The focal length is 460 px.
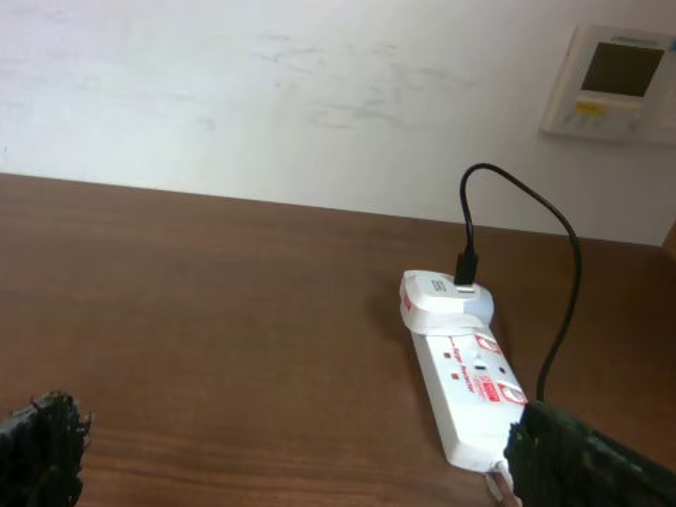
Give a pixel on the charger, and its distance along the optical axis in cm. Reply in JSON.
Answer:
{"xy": [578, 289], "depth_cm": 52.4}

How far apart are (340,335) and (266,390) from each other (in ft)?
0.295

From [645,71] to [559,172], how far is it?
0.144 m

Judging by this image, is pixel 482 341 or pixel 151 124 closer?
pixel 482 341

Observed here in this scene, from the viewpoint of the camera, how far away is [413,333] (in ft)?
1.262

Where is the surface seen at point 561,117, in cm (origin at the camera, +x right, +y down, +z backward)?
(27.6, -16.9, -58.8)

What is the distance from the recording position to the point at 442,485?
0.930 ft

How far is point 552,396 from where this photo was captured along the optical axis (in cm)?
36.7

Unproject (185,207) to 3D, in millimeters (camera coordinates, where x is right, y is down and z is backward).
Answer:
(-192, -57, -558)

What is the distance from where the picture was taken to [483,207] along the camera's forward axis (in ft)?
2.152

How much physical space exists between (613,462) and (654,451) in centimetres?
33.8

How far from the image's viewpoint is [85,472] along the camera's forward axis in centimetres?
24.5

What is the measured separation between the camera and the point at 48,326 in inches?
13.29

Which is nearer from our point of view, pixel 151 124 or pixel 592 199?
pixel 151 124

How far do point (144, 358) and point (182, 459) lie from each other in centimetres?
9.2

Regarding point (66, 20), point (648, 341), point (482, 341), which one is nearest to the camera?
point (482, 341)

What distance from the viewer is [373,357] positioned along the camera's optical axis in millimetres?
374

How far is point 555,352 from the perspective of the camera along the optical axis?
1.283 feet
